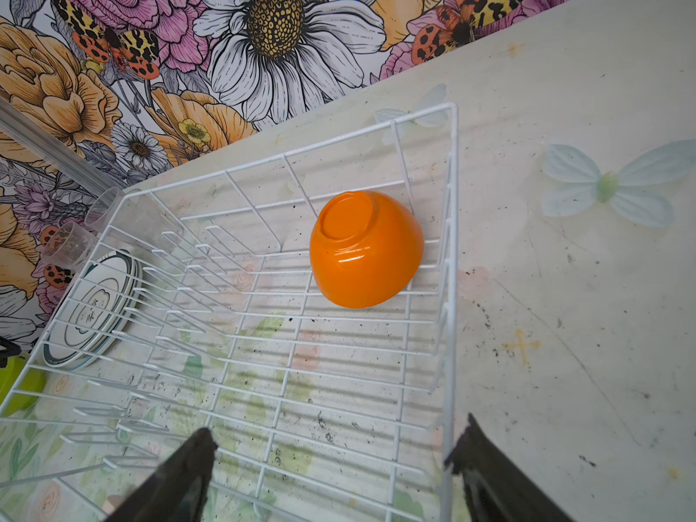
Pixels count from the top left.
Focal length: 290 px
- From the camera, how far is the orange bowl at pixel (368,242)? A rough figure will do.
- It's roughly 24 cm from the lens.
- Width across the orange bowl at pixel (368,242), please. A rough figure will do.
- About 10 cm.
